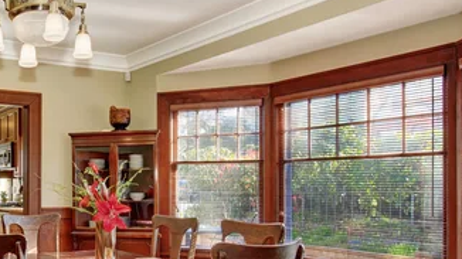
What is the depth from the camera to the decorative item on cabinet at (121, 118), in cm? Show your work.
Edge pixels: (120, 106), (120, 130)
True size across the line of sight ≈ 23.8 cm
Apparent size = 130 - 106 = 24 px
Focal length ≈ 570 px
Distance from the camera = focal length × true size / apparent size = 570 × 23.8 / 24 = 565.2 cm
